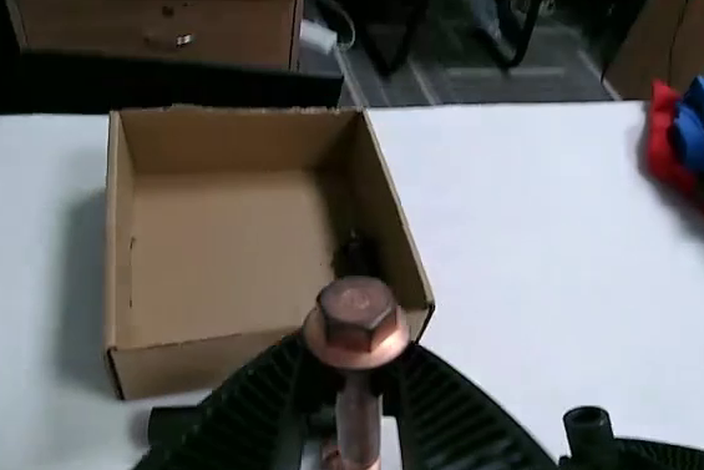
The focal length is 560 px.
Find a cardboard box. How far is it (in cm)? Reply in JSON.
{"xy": [233, 205], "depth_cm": 39.8}
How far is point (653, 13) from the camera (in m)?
2.35
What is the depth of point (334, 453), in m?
0.28
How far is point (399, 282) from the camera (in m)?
0.34
